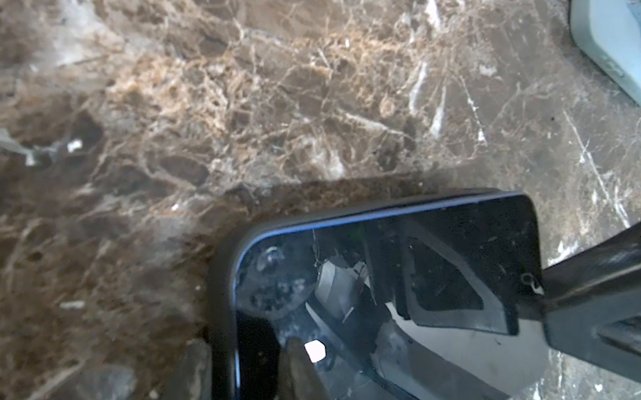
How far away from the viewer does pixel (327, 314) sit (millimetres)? 114 millimetres, roughly.
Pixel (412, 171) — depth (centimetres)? 16.2 centimetres, roughly.
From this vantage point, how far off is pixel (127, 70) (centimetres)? Roughly 8.5 centimetres.
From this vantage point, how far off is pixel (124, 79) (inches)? I'd estimate 3.3 inches.
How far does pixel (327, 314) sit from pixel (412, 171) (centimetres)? About 7.1 centimetres.
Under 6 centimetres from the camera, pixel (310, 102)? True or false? false
